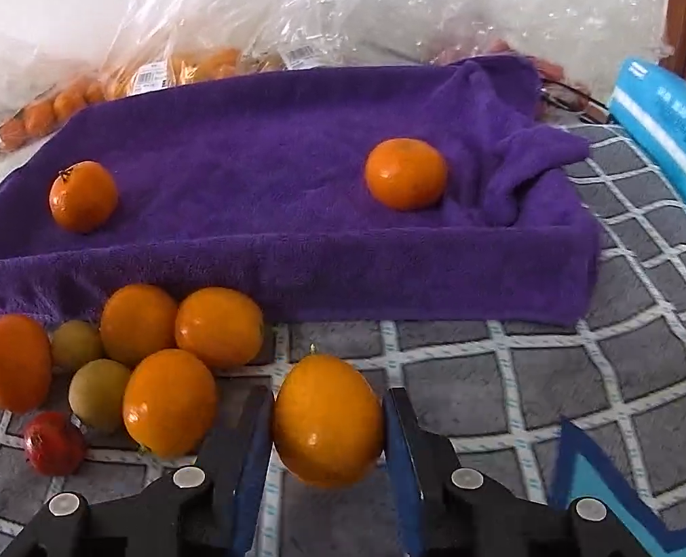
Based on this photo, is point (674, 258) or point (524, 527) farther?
point (674, 258)

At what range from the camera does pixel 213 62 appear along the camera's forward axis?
0.352 metres

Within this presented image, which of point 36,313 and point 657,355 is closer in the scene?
point 657,355

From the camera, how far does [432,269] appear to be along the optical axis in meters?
0.151

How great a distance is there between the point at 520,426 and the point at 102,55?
1.880 ft

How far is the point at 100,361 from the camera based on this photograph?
13.5 centimetres

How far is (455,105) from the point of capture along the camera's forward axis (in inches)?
10.71

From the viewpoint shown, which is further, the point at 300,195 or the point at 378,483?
the point at 300,195

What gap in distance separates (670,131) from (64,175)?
393 millimetres

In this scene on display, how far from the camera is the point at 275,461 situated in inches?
4.92

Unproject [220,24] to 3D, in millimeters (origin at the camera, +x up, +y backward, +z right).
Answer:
(253, -346, -117)

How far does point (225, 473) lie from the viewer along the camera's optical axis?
0.253 ft

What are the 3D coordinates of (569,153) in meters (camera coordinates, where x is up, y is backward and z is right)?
(0.062, -0.178, 0.112)

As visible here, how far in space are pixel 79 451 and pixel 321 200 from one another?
0.541ft

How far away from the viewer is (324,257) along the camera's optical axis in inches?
5.92

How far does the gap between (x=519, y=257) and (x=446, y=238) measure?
3.0 cm

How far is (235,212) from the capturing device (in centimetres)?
21.6
